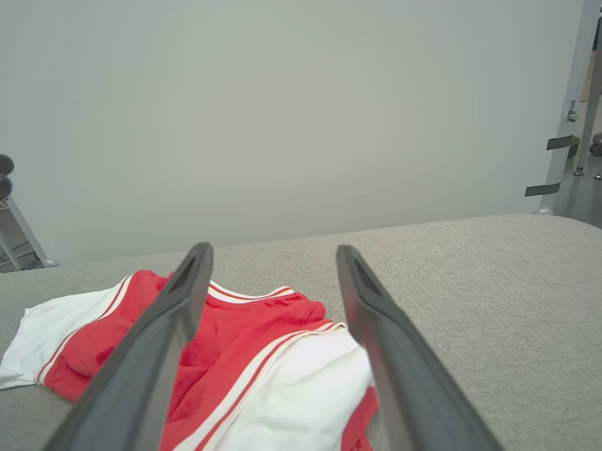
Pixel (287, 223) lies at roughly 683 mm from the camera.
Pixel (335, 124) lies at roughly 584 mm from the camera.
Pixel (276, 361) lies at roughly 193 mm from the camera.
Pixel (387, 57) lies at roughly 534 mm from the camera.
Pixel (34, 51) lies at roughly 507 mm from the camera.
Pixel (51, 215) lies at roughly 674 mm from the camera.
